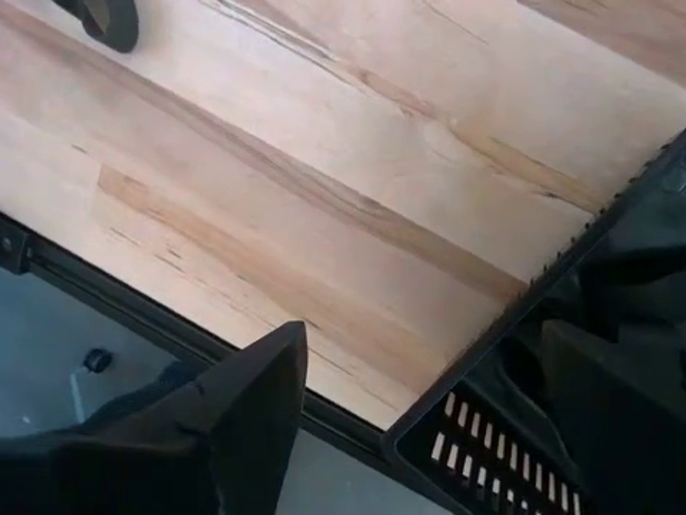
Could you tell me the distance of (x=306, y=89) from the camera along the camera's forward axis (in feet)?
0.61

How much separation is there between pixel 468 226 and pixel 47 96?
197 millimetres

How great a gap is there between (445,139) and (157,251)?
142mm

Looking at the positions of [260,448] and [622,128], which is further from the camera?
[622,128]

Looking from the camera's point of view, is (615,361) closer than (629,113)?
Yes

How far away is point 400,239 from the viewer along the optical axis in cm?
19.2

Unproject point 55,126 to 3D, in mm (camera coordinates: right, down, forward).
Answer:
(-132, -60, 225)

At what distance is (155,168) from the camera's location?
216 mm

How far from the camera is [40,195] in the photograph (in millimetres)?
237

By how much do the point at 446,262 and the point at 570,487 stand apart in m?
0.11

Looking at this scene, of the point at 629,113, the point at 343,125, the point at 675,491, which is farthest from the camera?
the point at 343,125

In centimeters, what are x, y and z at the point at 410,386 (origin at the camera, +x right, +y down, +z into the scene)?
(3.1, 5.9, 20.8)

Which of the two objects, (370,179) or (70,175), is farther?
(70,175)

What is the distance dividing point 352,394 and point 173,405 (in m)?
0.16

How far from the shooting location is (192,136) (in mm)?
206

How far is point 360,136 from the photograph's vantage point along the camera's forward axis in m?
0.19

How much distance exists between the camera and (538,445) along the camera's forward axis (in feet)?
0.62

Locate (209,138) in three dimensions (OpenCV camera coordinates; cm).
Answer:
(-5.7, -5.1, 20.4)

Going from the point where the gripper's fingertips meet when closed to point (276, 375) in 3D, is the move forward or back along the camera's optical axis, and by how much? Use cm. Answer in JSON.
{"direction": "back", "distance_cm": 2.4}

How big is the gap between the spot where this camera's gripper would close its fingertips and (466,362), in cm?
3.7

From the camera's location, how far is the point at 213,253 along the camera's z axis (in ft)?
0.72

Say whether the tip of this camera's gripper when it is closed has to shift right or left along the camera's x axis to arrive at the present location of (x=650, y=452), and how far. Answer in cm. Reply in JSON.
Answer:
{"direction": "right", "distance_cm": 2.5}

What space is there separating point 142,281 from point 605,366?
212 millimetres

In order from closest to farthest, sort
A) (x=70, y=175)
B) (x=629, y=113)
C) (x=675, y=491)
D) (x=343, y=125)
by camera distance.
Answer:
(x=675, y=491) < (x=629, y=113) < (x=343, y=125) < (x=70, y=175)

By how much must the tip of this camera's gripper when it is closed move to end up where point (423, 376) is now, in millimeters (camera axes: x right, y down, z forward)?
(15, 35, 98)

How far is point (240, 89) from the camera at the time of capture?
195 mm

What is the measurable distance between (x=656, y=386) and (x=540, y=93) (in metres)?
0.13
